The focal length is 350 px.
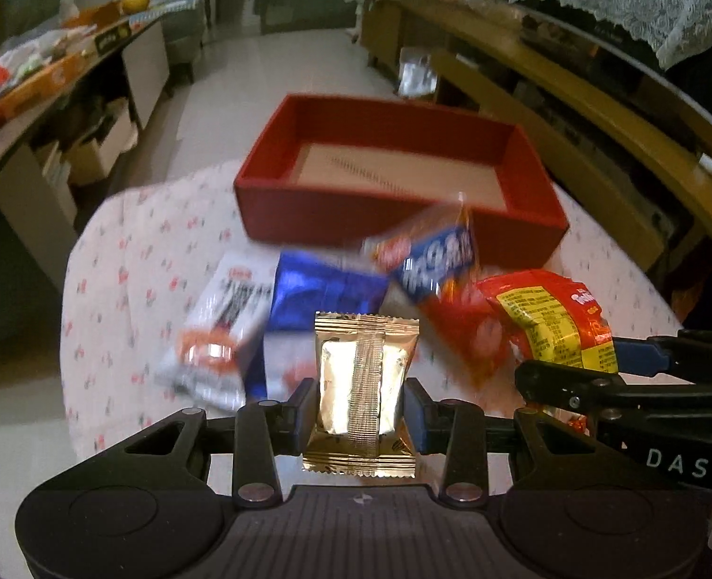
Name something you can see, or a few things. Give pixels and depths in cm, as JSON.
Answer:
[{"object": "gold foil packet", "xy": [366, 366], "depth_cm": 15.1}, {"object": "blue foil pouch", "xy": [316, 290], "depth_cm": 23.7}, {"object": "empty red box", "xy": [396, 177], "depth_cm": 38.3}, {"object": "white packet", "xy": [217, 328], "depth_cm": 22.9}]

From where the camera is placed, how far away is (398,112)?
37.5 centimetres

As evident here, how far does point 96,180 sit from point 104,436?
2.207 feet

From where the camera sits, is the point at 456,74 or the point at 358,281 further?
the point at 456,74

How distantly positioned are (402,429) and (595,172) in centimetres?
45.2

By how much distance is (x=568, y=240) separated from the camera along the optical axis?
0.350m

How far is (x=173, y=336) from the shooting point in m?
0.253

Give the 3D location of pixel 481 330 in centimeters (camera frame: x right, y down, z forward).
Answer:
(8.0, 2.6, 21.5)

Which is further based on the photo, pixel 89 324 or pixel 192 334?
pixel 89 324

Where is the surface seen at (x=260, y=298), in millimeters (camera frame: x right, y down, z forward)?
(-70, 7, 256)

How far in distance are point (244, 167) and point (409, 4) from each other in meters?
0.957

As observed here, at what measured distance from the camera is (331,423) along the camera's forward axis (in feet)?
0.455

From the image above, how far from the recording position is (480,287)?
0.563 ft

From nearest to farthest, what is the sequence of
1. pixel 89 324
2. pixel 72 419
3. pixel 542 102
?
pixel 72 419 → pixel 89 324 → pixel 542 102

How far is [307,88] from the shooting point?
3.991 feet

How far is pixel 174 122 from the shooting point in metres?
1.052

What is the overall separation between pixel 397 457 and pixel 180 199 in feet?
1.112

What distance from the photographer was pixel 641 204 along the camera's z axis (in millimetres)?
350
